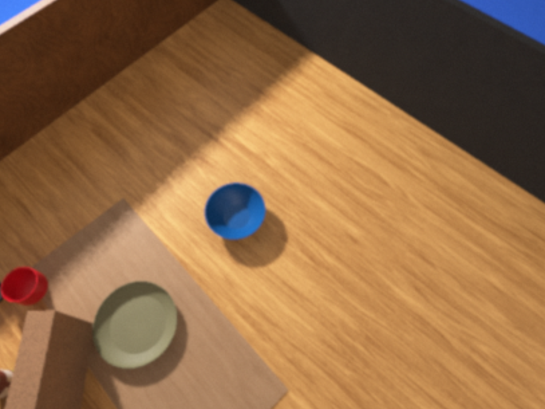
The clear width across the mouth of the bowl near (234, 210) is 13.0 centimetres.
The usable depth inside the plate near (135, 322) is 2.0 centimetres.
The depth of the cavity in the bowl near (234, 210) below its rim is 4.0 centimetres.
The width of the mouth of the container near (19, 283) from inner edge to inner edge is 6.8 centimetres.
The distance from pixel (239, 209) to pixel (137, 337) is 33.9 centimetres.
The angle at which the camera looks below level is 67°.
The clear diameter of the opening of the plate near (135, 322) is 16.4 centimetres.
